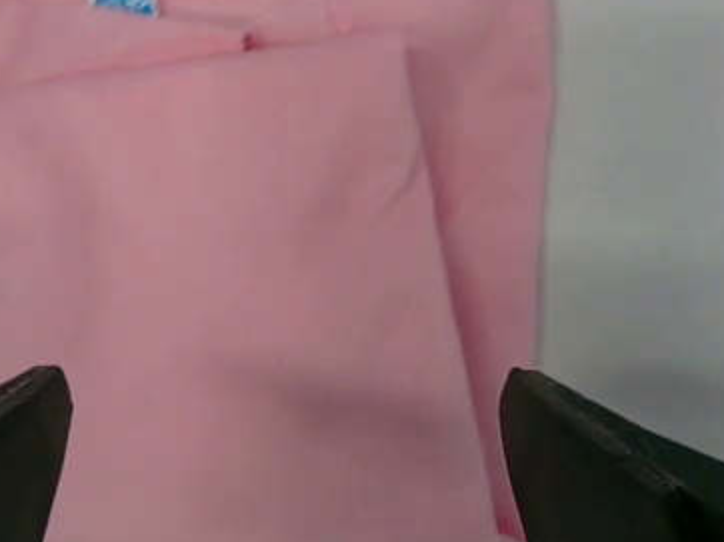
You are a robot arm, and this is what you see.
The left-right offset of the pink t-shirt at x=251, y=207 with respect to the end effector is 1.0 cm left.
The axial distance from the jaws to the pink t-shirt at x=251, y=207 is 9.6 cm.
